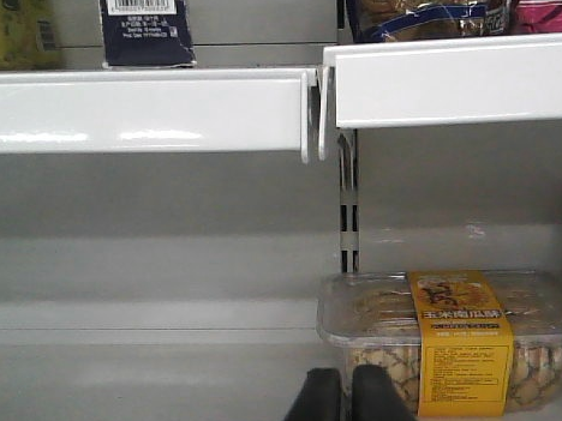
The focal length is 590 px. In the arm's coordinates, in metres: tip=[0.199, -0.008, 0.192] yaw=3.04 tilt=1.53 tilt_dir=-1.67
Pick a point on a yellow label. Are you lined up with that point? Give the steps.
Yellow label: pixel (458, 342)
Where the gripper would land if lowered straight down: below the picture
Error right in the picture ≈ 0.091 m
Error up in the picture ≈ 0.309 m
Picture right, in the arm's axes = (cos(yaw), sin(yaw)) = (cos(3.04), sin(3.04)) = (-0.995, 0.101)
Picture up, in the arm's axes = (-sin(yaw), cos(yaw)) = (-0.101, -0.995)
Move = error right · picture right + error up · picture up = 0.091 · (-0.995, 0.101) + 0.309 · (-0.101, -0.995) = (-0.122, -0.298) m
Target = tip + move = (0.199, -0.008) + (-0.122, -0.298) = (0.077, -0.306) m
Length of the move = √((-0.122)² + (-0.298)²) = 0.322 m
Lined up (within 0.02 m)? 0.322 ≥ 0.02, so no
